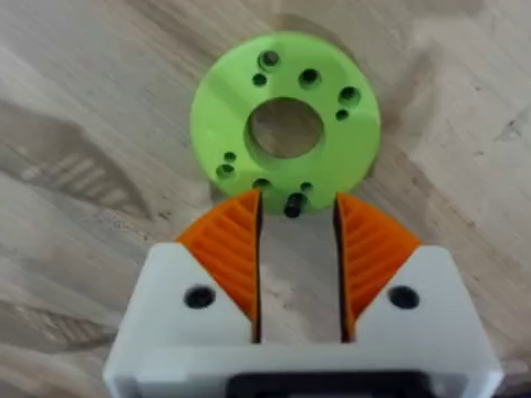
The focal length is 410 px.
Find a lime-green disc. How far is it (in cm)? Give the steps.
Location: (284, 65)
Edge pixels: (190, 122), (378, 122)
Apparent size = 378 - 190 = 188 px
Physical size ≈ 8.6 cm
Distance = focal length * physical size / apparent size = 410 * 8.6 / 188 = 18.8 cm
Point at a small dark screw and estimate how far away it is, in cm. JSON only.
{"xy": [294, 202], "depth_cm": 20.0}
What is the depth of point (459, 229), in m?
0.233
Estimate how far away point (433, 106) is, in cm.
19.9
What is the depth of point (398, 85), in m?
0.194
